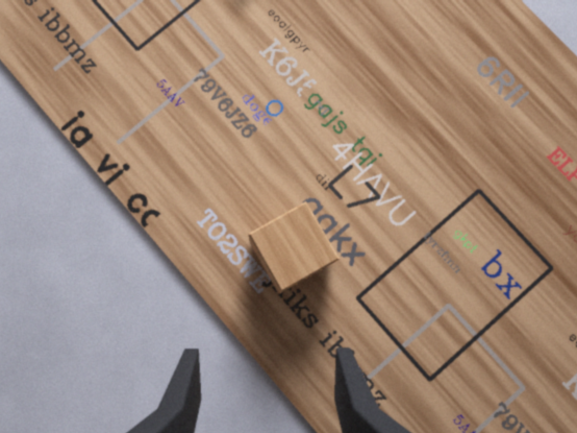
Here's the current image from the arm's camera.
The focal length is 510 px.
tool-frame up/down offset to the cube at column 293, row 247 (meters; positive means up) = +0.020
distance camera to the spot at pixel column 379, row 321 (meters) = 0.221
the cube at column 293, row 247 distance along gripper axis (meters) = 0.061
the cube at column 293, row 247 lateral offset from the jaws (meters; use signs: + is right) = +0.010
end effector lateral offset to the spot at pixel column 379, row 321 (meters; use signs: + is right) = +0.049
